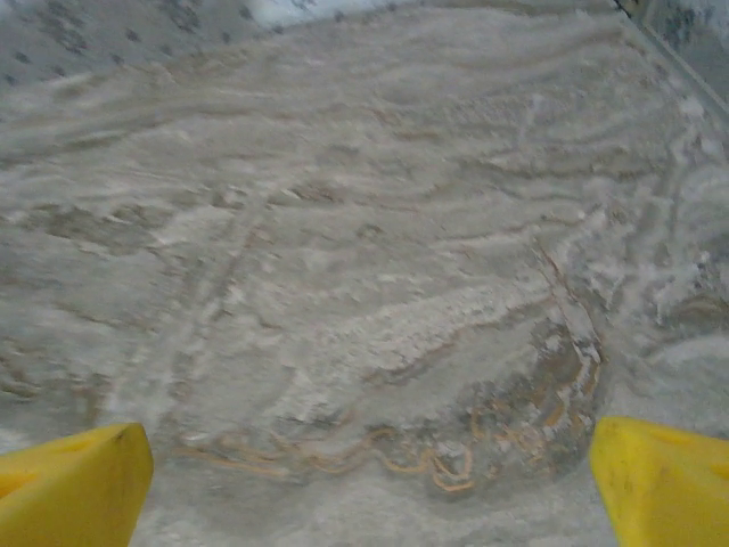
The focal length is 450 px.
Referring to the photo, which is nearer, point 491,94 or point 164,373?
point 164,373

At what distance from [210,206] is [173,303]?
0.252ft

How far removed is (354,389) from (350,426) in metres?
0.018

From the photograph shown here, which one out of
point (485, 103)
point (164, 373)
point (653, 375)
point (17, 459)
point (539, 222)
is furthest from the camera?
point (485, 103)

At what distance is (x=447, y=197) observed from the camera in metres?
0.279

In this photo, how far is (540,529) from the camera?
0.174 m

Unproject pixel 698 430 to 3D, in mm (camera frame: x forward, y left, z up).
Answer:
(186, -140, -66)

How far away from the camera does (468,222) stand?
0.871 feet

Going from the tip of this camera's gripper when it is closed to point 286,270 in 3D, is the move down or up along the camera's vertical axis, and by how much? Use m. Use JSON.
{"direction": "up", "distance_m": 0.037}

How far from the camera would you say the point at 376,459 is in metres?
0.197

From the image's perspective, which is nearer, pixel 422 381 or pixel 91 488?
pixel 91 488

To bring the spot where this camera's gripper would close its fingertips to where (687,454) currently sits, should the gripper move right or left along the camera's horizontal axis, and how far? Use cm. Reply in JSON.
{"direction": "right", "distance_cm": 5.2}

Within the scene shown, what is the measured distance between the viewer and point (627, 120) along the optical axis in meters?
0.297

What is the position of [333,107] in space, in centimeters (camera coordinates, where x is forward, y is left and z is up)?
(34.9, 2.6, 13.1)

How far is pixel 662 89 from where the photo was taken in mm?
309

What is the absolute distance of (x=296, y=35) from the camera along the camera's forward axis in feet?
1.385

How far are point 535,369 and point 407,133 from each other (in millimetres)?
189

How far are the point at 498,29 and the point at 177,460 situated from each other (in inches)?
15.84

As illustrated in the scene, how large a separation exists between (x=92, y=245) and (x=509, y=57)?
34.3 centimetres

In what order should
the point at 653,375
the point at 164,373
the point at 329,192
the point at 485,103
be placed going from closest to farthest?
the point at 653,375 → the point at 164,373 → the point at 329,192 → the point at 485,103

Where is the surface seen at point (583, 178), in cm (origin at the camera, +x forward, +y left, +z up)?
(27.3, -13.4, 5.9)

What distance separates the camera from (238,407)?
0.219 meters

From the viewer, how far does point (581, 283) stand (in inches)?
9.16

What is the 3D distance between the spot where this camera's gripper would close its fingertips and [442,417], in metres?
0.119

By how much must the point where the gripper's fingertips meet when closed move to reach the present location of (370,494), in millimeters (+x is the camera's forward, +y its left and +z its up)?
(96, -1, -59)

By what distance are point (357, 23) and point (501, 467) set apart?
402mm

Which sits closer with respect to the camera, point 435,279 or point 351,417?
point 351,417
